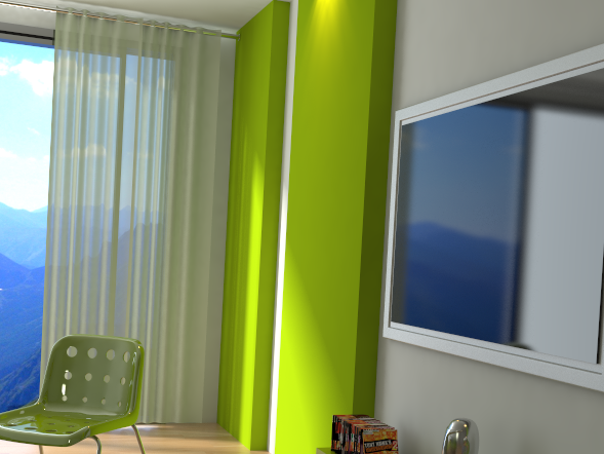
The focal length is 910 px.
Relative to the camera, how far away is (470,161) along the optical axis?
3121mm

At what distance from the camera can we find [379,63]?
12.7 feet

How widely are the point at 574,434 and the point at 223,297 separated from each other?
3.95 metres

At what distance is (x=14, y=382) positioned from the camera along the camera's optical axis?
1168 cm

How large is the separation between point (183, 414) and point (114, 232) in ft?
4.12

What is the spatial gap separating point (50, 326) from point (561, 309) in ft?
13.1

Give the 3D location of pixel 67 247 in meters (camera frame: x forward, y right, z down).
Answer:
(5.81, -1.46, 0.13)

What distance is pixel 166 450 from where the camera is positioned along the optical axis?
525 cm

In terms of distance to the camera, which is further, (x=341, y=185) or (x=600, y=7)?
(x=341, y=185)

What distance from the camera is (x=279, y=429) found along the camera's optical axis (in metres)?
4.80

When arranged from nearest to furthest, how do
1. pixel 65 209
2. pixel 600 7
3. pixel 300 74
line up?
pixel 600 7
pixel 300 74
pixel 65 209

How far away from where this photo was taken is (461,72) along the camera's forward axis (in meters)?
3.30

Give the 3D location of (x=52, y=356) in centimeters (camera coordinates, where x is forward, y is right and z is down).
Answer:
(407, -109, 57)

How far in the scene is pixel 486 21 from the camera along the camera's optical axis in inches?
124

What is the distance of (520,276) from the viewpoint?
2.76 metres

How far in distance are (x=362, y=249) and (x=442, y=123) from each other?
0.73 metres

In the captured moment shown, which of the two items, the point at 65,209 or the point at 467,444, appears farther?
the point at 65,209

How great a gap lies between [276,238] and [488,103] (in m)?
2.54

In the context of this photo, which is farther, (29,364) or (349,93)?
(29,364)

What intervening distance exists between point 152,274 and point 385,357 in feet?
8.29

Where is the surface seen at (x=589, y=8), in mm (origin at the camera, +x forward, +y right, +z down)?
(2574, 815, -618)

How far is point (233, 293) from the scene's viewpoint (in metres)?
5.94

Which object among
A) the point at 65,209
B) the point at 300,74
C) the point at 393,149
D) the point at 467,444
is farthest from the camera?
the point at 65,209
